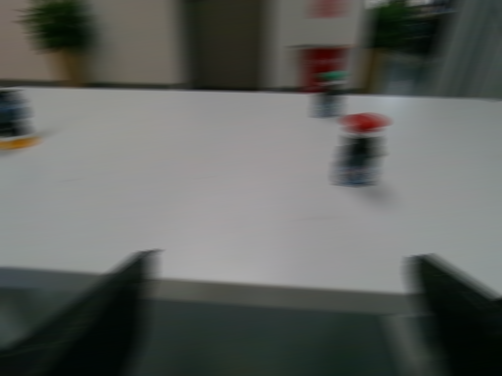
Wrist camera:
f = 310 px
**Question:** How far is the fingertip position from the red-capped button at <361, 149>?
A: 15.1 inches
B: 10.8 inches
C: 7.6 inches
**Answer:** B

